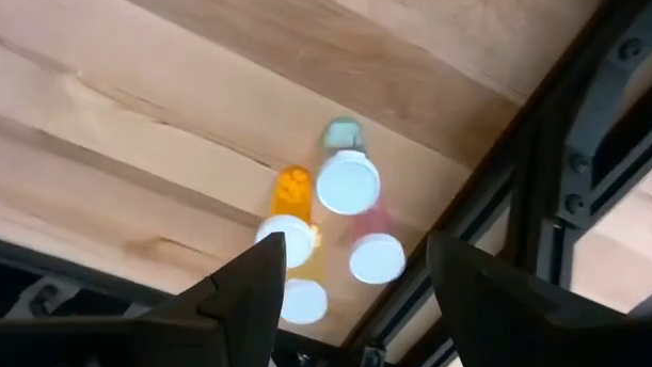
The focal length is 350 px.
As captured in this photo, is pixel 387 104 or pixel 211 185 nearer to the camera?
pixel 387 104

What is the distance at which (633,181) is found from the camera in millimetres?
201

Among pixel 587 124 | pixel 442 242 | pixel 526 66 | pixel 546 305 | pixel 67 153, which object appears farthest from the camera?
pixel 67 153

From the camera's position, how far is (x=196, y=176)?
0.215m

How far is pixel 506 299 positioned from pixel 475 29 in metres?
0.152

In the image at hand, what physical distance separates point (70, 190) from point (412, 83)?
21.8cm

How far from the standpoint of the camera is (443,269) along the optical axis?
3.66 inches

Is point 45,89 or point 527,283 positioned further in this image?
point 45,89

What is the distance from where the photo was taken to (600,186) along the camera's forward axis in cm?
19.8

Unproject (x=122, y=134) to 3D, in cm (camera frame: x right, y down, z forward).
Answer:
(-11.8, -2.8, 20.0)

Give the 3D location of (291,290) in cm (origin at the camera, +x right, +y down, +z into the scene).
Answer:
(-1.7, 5.4, 17.4)

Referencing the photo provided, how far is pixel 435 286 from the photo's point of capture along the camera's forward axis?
9.8cm

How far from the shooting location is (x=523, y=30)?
6.85 inches

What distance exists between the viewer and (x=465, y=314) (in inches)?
3.23

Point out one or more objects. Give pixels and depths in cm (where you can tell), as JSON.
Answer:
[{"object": "pink bottle", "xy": [374, 224]}, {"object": "orange bottle", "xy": [291, 190], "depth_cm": 20.7}, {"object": "table", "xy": [173, 111], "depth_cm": 19.4}, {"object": "teal bottle", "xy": [343, 138], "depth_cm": 19.8}]

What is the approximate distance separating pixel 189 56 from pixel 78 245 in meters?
0.163

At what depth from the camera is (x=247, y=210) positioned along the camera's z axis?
0.228m

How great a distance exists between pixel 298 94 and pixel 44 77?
13.5 cm
